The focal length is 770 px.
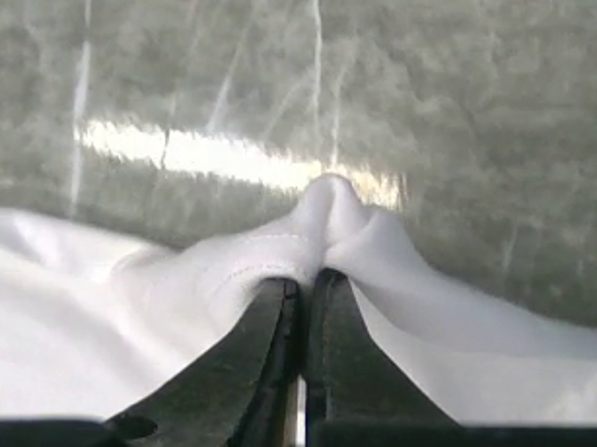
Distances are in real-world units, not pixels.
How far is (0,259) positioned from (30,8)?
0.342 ft

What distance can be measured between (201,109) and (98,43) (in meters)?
0.05

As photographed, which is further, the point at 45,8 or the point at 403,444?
the point at 45,8

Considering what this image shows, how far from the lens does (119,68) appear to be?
0.31 meters

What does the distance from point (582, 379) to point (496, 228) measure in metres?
0.06

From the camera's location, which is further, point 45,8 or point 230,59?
point 45,8

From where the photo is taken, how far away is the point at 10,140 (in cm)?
32.2

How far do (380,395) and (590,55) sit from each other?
211mm

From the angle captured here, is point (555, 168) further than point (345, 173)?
No

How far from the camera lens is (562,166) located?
0.26 metres

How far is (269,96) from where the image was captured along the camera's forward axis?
29.0 cm

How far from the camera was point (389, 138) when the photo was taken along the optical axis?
0.911 ft

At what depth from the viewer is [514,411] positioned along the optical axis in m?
0.26

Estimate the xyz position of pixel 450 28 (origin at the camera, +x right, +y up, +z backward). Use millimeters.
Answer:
(55, 71, -271)

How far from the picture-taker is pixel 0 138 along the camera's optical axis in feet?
1.06

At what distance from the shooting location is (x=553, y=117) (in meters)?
0.26

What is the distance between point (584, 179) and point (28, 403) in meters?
0.23

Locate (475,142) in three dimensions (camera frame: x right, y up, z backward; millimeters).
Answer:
(63, 29, -269)

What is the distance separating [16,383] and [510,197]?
0.21 metres

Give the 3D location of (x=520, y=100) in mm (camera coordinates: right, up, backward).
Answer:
(78, 44, -265)

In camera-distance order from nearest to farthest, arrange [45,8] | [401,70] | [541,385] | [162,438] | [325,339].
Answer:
[162,438] < [325,339] < [541,385] < [401,70] < [45,8]

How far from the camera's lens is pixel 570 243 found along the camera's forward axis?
0.855 ft

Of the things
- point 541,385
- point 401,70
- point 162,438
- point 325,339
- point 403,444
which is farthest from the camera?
point 401,70
